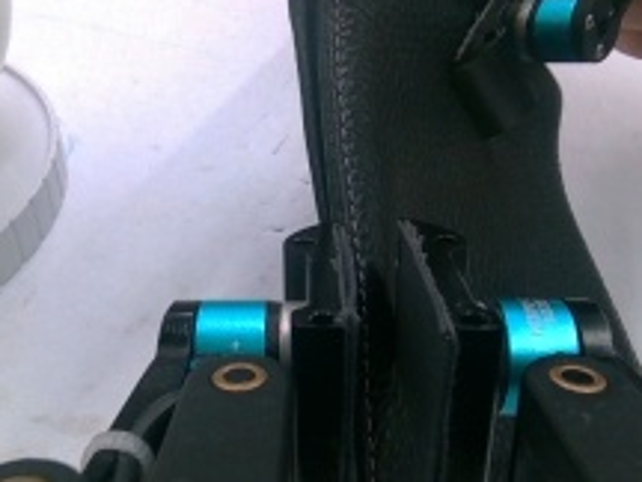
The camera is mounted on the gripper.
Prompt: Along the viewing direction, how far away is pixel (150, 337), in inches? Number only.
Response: 6.5

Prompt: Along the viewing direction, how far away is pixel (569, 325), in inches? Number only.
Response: 3.0

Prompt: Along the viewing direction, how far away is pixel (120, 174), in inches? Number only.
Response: 8.5

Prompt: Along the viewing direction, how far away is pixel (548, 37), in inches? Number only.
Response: 5.7

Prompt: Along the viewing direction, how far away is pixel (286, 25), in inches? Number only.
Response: 12.9

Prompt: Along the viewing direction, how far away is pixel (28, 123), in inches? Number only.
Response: 8.3

